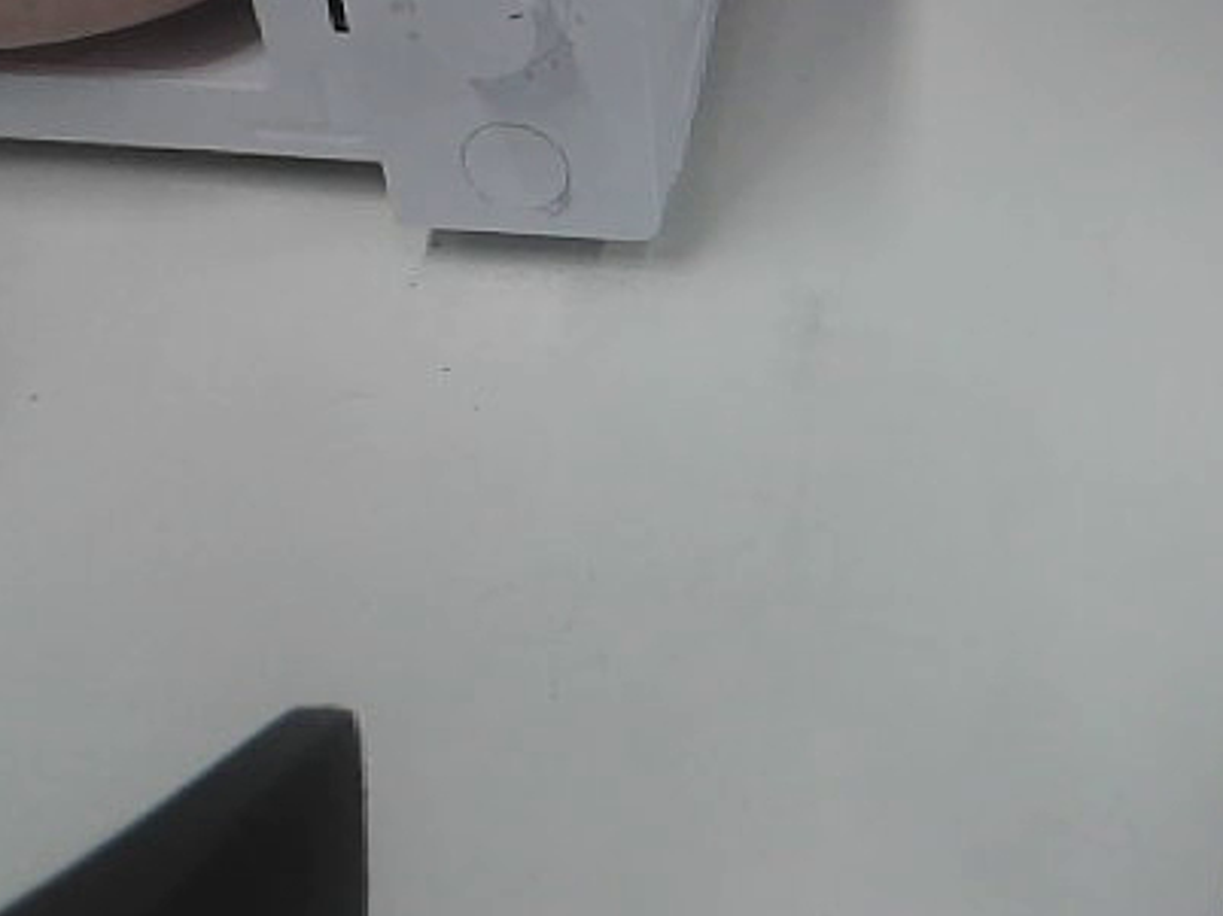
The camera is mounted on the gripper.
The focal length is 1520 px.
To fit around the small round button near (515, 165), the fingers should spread 3.3 cm.
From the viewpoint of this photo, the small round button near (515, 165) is 49.4 cm away.
